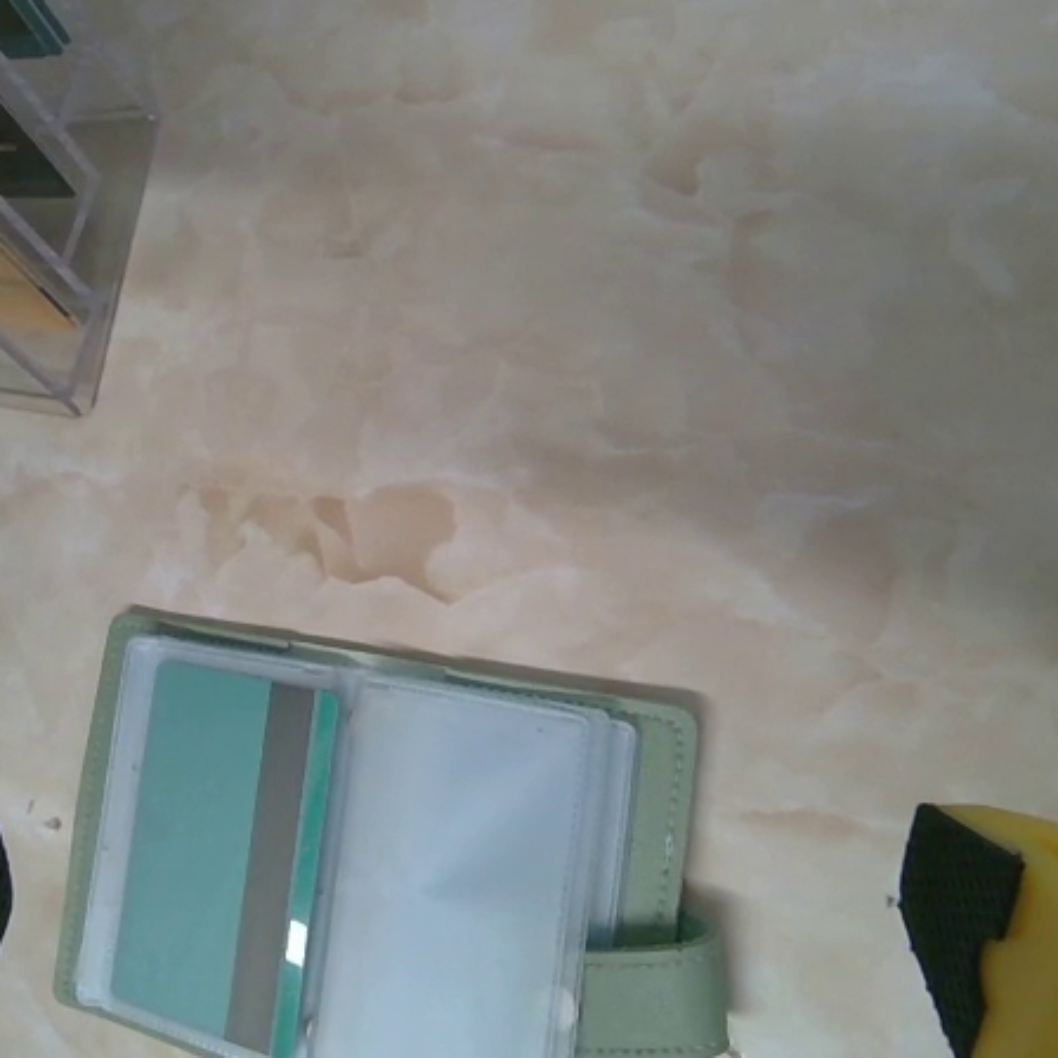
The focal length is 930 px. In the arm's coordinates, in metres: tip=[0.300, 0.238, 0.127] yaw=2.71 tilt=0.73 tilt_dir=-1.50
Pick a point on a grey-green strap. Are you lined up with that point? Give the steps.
Grey-green strap: at (652, 1000)
Going straight down, the gripper lands at: (670, 753)
Error right in the picture ~ -0.004 m
Error up in the picture ~ -0.047 m
Picture right, in the arm's axes = (cos(yaw), sin(yaw)) = (cos(2.71), sin(2.71)) = (-0.908, 0.418)
Picture up, in the arm's axes = (-sin(yaw), cos(yaw)) = (-0.418, -0.908)
Move = error right * picture right + error up * picture up = -0.004 * (-0.908, 0.418) + (-0.047) * (-0.418, -0.908) = (0.023, 0.041) m
Goal = tip + move = (0.300, 0.238) + (0.023, 0.041) = (0.323, 0.279) m
Length of the move = sqrt(0.023**2 + 0.041**2) = 0.047 m
Lined up (within 0.02 m)? 0.047 >= 0.02, so no
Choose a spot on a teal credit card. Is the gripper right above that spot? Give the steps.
Teal credit card: at (239, 752)
Going straight down, the gripper lands at: (670, 753)
Error right in the picture ~ -0.105 m
Error up in the picture ~ -0.002 m
Picture right, in the arm's axes = (cos(yaw), sin(yaw)) = (cos(2.71), sin(2.71)) = (-0.908, 0.418)
Picture up, in the arm's axes = (-sin(yaw), cos(yaw)) = (-0.418, -0.908)
Move = error right * picture right + error up * picture up = -0.105 * (-0.908, 0.418) + (-0.002) * (-0.418, -0.908) = (0.096, -0.042) m
Goal = tip + move = (0.300, 0.238) + (0.096, -0.042) = (0.396, 0.196) m
Length of the move = sqrt(0.096**2 + (-0.042)**2) = 0.105 m
Lined up (within 0.02 m)? 0.105 >= 0.02, so no
